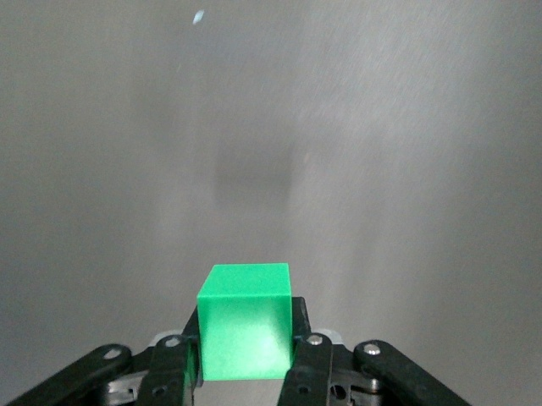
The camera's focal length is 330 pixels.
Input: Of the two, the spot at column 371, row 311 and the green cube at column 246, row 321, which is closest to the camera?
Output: The green cube at column 246, row 321
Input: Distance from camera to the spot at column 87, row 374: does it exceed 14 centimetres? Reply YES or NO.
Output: NO
